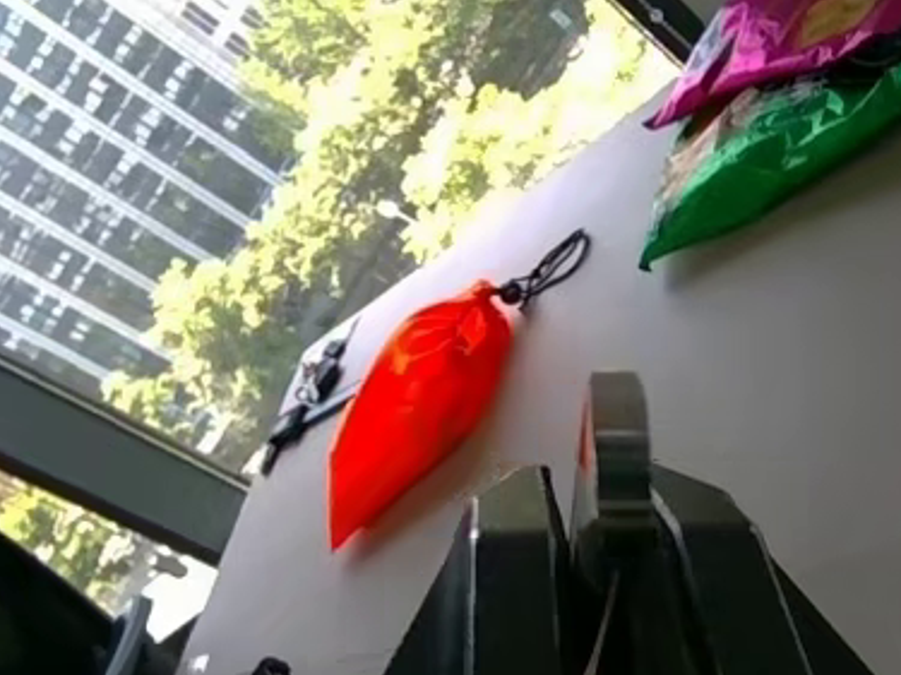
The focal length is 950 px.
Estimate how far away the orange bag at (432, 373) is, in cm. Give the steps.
Actual size ≈ 8.1 cm
Edge pixels: (385, 343), (487, 408)
Size in pixels = sqrt((487 - 385)^2 + (408 - 343)^2) = 121 px
Distance = focal length * actual size / size in pixels = 950 * 8.1 / 121 = 63.6 cm
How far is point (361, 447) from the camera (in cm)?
65.3
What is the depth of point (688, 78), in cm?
54.1
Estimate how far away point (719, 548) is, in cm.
7.4
